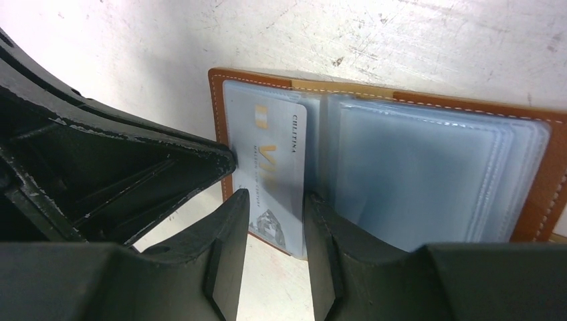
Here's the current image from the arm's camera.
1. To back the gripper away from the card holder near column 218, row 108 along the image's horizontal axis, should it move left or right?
Right.
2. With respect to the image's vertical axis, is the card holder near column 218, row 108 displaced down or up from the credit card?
Up.
